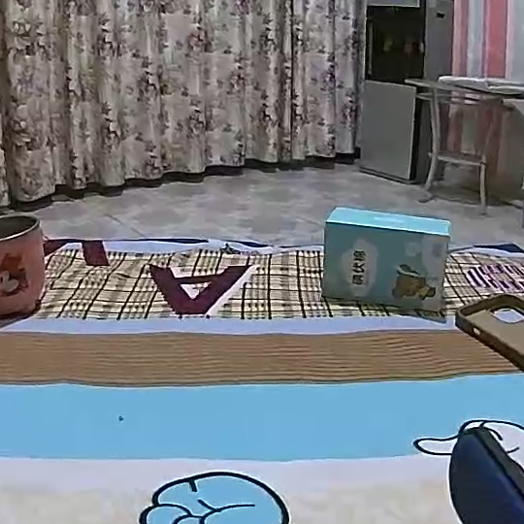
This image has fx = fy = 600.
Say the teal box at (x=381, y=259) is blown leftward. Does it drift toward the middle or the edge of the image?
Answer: the middle
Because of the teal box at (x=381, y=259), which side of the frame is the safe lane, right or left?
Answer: left
